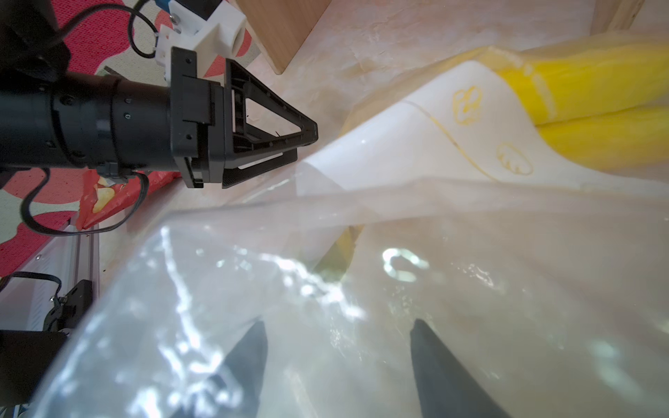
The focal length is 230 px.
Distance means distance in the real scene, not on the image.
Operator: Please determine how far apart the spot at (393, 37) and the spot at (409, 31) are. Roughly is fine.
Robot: Approximately 0.02 meters.
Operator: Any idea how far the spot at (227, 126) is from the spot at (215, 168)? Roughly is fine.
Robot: It comes to 0.03 meters.
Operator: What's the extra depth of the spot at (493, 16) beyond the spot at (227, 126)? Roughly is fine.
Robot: Roughly 0.09 meters farther from the camera.
